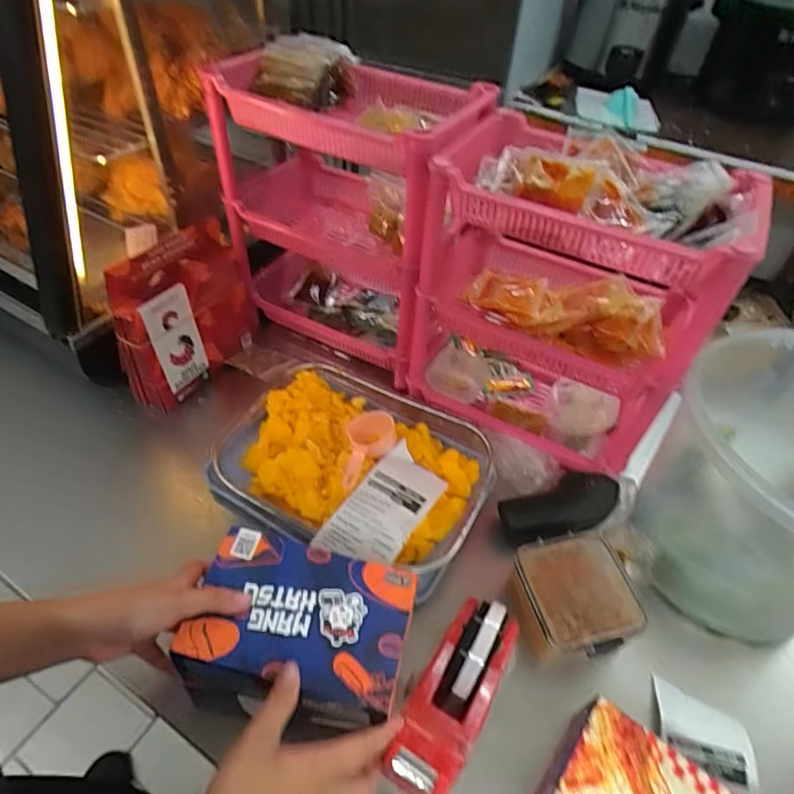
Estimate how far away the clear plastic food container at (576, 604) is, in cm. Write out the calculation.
Edges: (509, 606), (628, 577)
True size ~ 12.2 cm
Size in the image = sqrt((628 - 509)**2 + (606 - 577)**2) = 122 px
Focal length ~ 530 px
Depth = focal length * true size / size in the image = 530 * 12.2 / 122 = 53.0 cm
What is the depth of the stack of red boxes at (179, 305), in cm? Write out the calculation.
Edges: (126, 259), (183, 402)
True size ~ 20.1 cm
Size in the image = sqrt((183 - 126)**2 + (402 - 259)**2) = 154 px
Depth = focal length * true size / size in the image = 530 * 20.1 / 154 = 69.2 cm
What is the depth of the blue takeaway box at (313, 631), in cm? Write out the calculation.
Edges: (173, 633), (395, 692)
True size ~ 19.3 cm
Size in the image = sqrt((395 - 173)**2 + (692 - 633)**2) = 230 px
Depth = focal length * true size / size in the image = 530 * 19.3 / 230 = 44.5 cm
